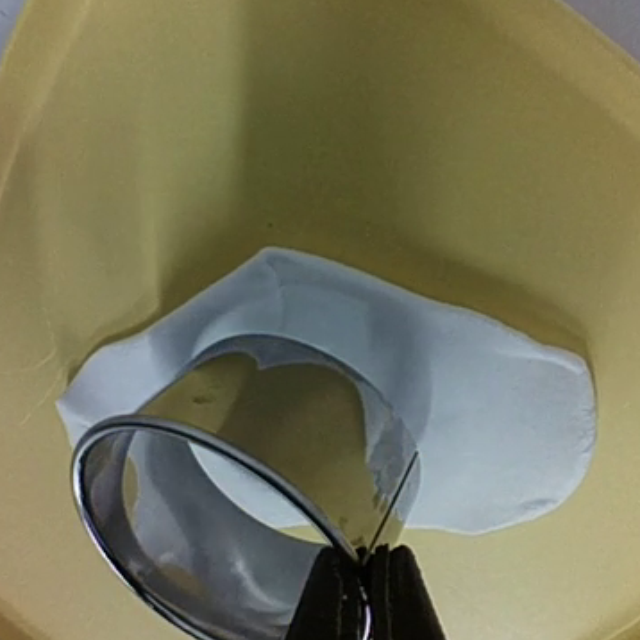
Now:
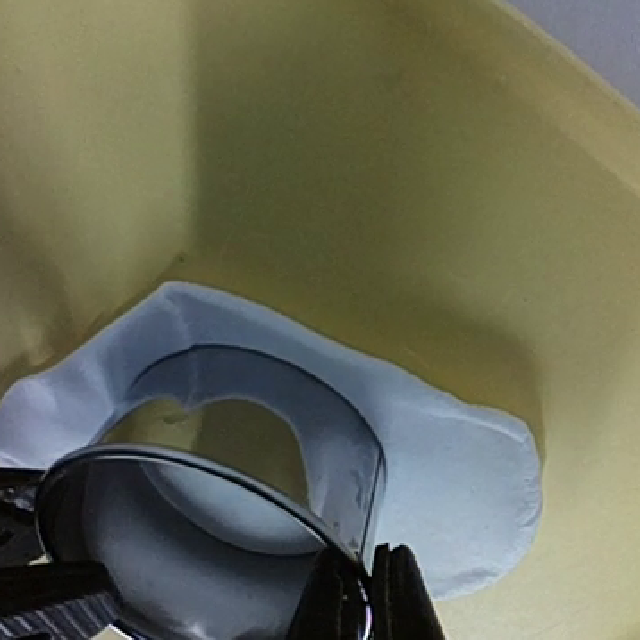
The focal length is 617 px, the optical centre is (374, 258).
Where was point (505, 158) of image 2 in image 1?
[558, 133]
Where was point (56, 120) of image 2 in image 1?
[158, 99]
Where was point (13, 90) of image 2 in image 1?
[116, 72]
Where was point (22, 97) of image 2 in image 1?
[125, 78]
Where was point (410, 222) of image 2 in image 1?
[479, 187]
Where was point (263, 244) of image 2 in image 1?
[350, 208]
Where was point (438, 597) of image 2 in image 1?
[493, 541]
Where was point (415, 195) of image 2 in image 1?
[484, 164]
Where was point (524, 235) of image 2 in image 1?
[574, 198]
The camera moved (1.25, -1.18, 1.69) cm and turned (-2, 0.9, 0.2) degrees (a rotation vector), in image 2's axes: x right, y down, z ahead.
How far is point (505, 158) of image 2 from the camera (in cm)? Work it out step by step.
Same point in image 1: (558, 133)
Lens distortion: too large to triangulate
Depth by eye ~ 9.4 cm
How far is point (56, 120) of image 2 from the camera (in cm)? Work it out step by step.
Same point in image 1: (158, 99)
Lens distortion: too large to triangulate
Depth by eye ~ 10.6 cm
